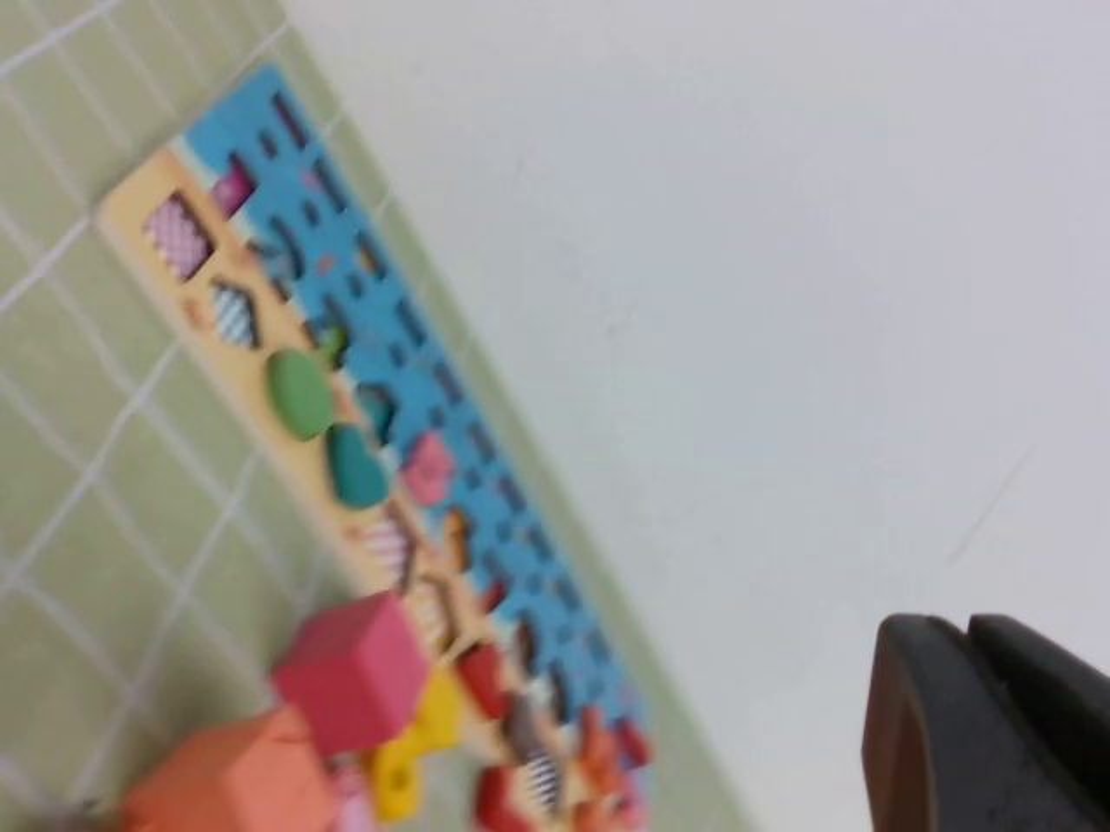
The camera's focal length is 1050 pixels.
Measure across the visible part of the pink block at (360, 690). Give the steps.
True span ≈ 5.2 cm
Opposite edges: (322, 612), (386, 741)
Span in the image = sqrt((386 - 322)^2 + (741 - 612)^2) = 144 px
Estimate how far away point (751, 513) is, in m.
0.714
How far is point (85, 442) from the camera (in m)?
0.308
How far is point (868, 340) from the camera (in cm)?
64.5
